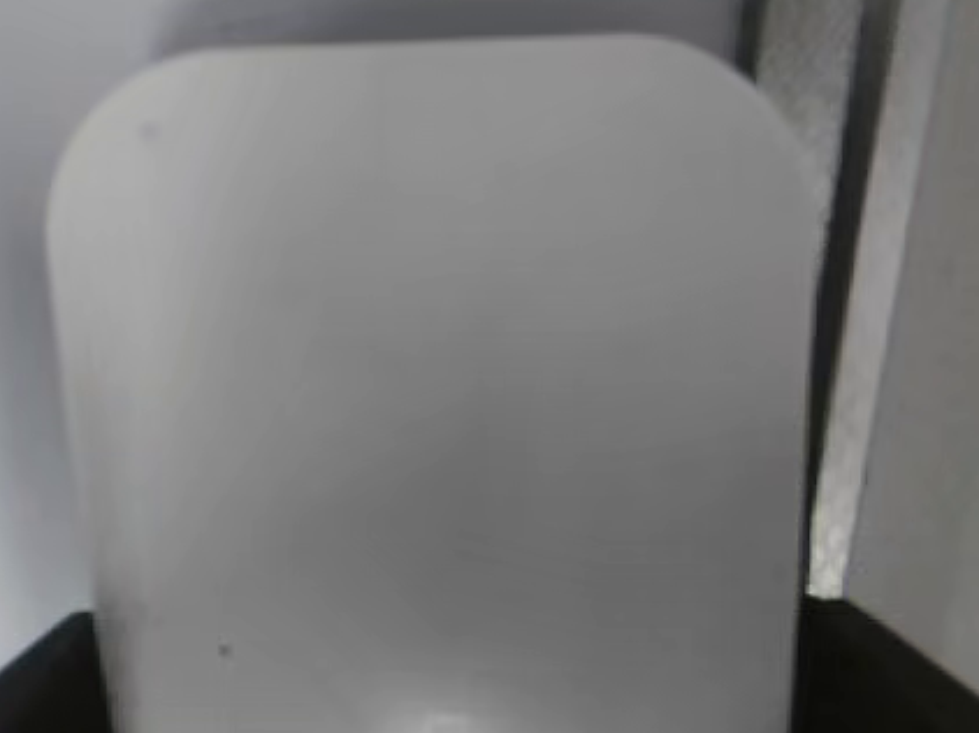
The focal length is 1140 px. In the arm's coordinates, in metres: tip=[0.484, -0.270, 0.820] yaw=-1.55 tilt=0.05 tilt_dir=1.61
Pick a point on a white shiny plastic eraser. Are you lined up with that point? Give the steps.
White shiny plastic eraser: at (434, 553)
Spot straight below the gripper: (453, 681)
Error right in the picture ≈ -0.001 m
Error up in the picture ≈ 0.025 m
Picture right, in the arm's axes = (cos(yaw), sin(yaw)) = (cos(-1.55), sin(-1.55)) = (0.021, -1.000)
Picture up, in the arm's axes = (-sin(yaw), cos(yaw)) = (1.000, 0.021)
Move = error right · picture right + error up · picture up = -0.001 · (0.021, -1.000) + 0.025 · (1.000, 0.021) = (0.025, 0.002) m
New position = tip + move = (0.484, -0.270) + (0.025, 0.002) = (0.509, -0.268) m
Distance to move = √(0.025² + 0.002²) = 0.025 m
Lined up (within 0.02 m)? 0.025 ≥ 0.02, so no
